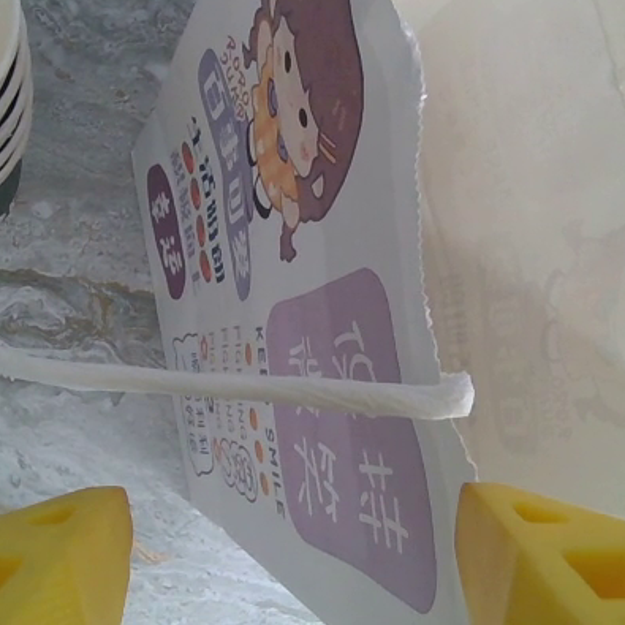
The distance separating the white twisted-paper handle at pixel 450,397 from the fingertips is 3.0 cm.
